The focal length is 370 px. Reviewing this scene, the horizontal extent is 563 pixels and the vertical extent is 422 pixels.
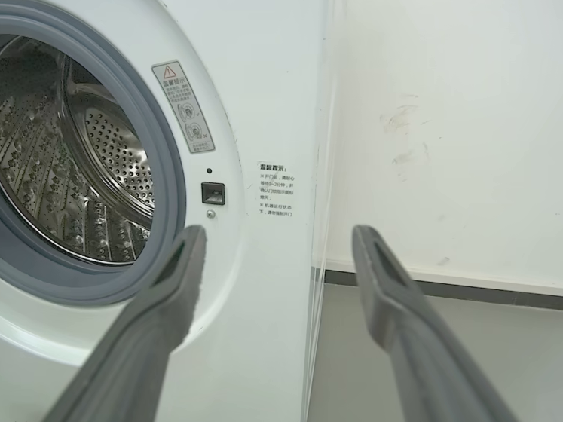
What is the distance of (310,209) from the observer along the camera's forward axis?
32.2cm

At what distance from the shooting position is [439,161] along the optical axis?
2.832ft

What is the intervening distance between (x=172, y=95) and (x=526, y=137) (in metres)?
0.790

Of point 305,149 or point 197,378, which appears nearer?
point 305,149

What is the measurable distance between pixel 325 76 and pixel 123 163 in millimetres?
606

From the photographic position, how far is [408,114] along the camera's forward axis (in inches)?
33.11

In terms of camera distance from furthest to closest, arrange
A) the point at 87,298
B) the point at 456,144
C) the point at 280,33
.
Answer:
the point at 456,144 → the point at 87,298 → the point at 280,33

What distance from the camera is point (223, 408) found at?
1.471 ft

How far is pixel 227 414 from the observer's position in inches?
17.80

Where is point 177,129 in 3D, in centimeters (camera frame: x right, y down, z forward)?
(-9.5, -7.4, 33.6)

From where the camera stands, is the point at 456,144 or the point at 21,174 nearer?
the point at 21,174

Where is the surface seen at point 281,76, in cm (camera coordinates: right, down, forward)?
(0.0, -10.3, 28.3)

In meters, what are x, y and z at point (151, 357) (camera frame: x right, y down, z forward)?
(-0.026, 0.029, 0.071)

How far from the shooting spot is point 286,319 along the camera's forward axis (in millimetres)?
374

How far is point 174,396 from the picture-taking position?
17.93 inches

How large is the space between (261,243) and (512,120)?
28.38 inches

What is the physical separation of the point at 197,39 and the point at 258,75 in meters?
0.054

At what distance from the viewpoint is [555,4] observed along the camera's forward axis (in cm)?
70.1

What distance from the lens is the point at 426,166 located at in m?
0.875

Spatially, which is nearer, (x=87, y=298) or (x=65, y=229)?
(x=87, y=298)

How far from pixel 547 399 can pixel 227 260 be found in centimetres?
72.1

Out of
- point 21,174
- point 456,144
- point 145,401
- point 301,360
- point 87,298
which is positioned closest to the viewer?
point 145,401

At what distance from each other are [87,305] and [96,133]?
1.443ft
